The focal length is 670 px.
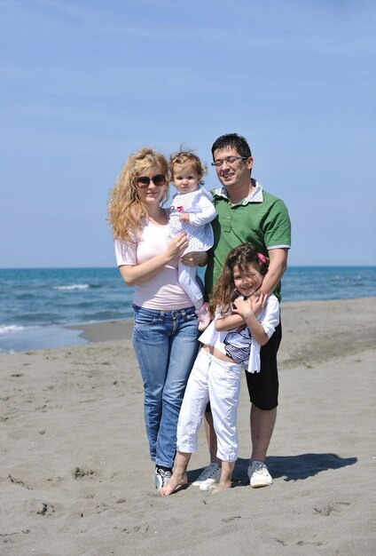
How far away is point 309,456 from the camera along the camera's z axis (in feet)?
17.0

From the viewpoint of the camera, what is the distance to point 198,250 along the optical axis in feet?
13.8

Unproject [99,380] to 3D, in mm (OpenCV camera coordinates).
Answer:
(-1220, 1417, 9250)

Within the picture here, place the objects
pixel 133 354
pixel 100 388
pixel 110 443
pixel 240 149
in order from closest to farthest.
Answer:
pixel 240 149, pixel 110 443, pixel 100 388, pixel 133 354

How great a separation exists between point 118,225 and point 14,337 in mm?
11726

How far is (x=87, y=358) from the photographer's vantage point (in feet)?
37.0

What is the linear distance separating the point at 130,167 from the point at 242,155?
730 mm

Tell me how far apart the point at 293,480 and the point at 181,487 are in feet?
2.46

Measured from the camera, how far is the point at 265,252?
424 cm

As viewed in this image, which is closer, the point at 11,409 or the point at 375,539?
the point at 375,539

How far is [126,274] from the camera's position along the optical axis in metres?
4.28

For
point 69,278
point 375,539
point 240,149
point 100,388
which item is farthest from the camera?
point 69,278

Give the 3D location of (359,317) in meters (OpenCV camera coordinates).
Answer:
(4.80, 1.10, 18.72)

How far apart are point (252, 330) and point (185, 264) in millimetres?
604

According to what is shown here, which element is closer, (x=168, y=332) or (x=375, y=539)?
(x=375, y=539)

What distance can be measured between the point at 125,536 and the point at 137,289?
1.60 m

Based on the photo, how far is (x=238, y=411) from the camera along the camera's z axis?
7000 mm

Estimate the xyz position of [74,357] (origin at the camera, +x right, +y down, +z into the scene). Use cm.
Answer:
(-192, 135, 1134)

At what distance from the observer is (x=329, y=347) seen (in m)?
12.2

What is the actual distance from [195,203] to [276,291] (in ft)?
2.52

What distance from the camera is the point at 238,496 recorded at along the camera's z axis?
4078mm

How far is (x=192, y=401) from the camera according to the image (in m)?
4.28

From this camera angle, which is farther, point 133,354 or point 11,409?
point 133,354
